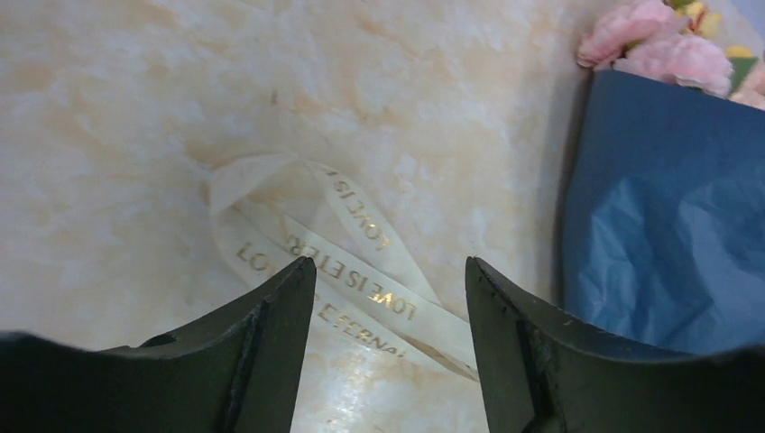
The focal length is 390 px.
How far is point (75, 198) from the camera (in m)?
0.177
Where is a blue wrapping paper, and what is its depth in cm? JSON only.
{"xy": [665, 207], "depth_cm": 21.9}
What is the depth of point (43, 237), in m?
0.171
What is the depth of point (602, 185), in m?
0.243
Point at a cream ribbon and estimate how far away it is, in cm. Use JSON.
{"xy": [378, 306], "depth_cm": 23.3}
